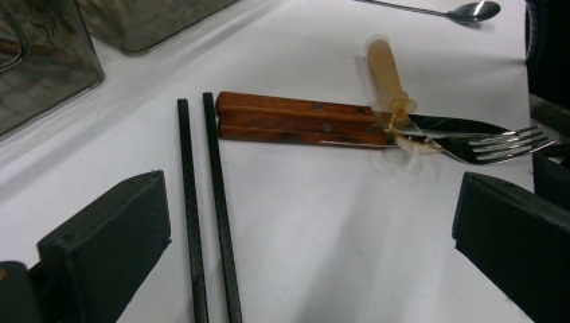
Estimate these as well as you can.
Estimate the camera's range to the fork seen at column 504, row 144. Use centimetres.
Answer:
approx. 19.0cm
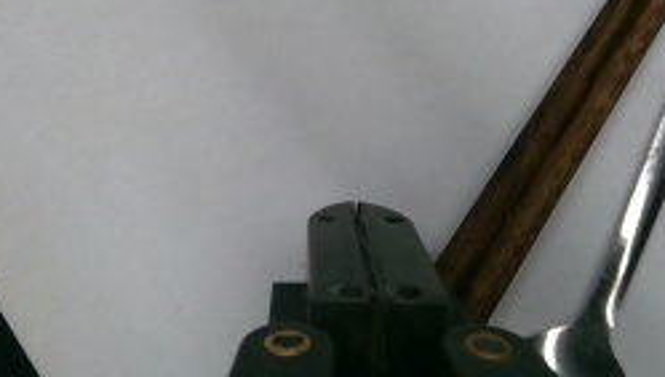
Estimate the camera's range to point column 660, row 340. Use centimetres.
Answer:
approx. 10.7cm
